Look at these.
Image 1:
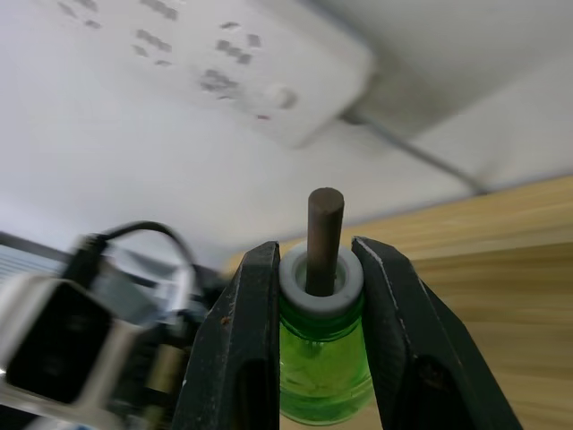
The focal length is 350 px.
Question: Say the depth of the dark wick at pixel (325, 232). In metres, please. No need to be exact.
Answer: About 0.07 m from the camera.

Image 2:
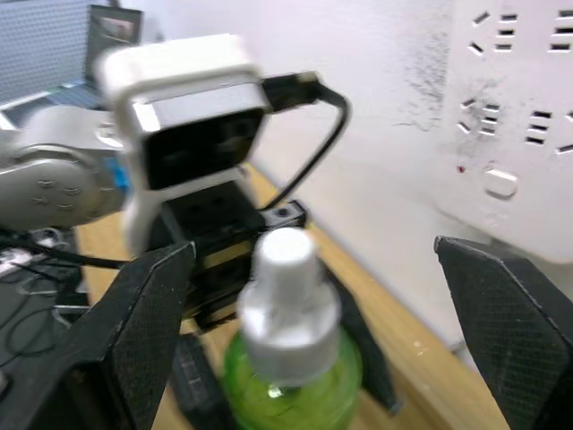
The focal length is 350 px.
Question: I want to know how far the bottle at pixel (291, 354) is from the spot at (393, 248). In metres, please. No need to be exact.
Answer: It comes to 0.30 m.

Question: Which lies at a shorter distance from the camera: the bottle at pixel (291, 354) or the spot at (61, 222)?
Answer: It's the bottle at pixel (291, 354).

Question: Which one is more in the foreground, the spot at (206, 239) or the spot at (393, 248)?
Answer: Pretty sure it's the spot at (206, 239).

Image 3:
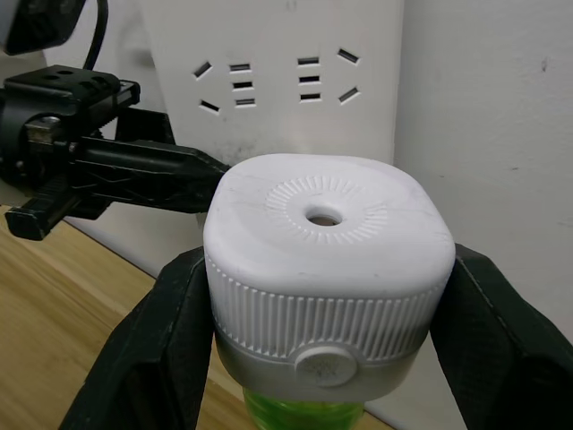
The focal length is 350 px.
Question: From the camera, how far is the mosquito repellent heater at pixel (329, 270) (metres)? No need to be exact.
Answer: It's about 0.07 m away.

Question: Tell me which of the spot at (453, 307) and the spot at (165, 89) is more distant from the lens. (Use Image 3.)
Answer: The spot at (165, 89) sits farther back.

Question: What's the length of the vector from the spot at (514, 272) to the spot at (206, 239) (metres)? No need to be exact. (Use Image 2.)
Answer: Looks like 0.10 m.

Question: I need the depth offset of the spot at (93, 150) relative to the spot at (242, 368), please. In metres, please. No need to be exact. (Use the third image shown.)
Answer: Close to 0.05 m.

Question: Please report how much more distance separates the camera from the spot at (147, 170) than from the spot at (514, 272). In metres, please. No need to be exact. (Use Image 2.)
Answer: About 0.05 m.

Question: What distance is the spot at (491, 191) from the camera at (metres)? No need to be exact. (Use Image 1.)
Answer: It's 0.32 m away.

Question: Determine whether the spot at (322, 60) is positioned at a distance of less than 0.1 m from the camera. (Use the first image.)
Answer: no

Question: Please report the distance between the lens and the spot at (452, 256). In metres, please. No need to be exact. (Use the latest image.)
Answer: 0.08 m, roughly.

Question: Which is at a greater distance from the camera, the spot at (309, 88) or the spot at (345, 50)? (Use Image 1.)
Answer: The spot at (309, 88) is the farther one.

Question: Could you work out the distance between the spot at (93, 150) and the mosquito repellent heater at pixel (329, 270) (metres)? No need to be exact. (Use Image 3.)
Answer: ~0.11 m

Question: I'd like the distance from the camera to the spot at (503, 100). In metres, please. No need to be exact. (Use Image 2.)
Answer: The spot at (503, 100) sits about 0.19 m away.

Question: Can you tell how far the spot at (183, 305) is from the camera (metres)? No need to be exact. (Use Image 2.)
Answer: 0.10 m.

